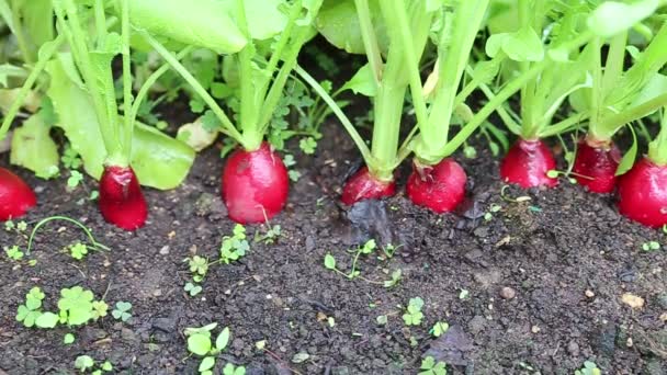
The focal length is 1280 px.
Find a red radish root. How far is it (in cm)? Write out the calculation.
Position in the image: (255, 184)
Opposite edges: (248, 223), (262, 143)
Size in the image = √((262 − 248)² + (223 − 143)²) = 81 px
Real size ≈ 3.4 cm
Depth = focal length × real size ÷ size in the image = 1280 × 3.4 ÷ 81 = 53.7 cm
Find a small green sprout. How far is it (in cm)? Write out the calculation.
Position in the image: (31, 307)
Opposite edges: (23, 325), (38, 287)
Size in the image = √((38 − 23)² + (325 − 287)²) = 41 px
Real size ≈ 1.6 cm
Depth = focal length × real size ÷ size in the image = 1280 × 1.6 ÷ 41 = 50.0 cm
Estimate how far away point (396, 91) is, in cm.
51.6
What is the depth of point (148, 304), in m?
0.51
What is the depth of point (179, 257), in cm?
52.8
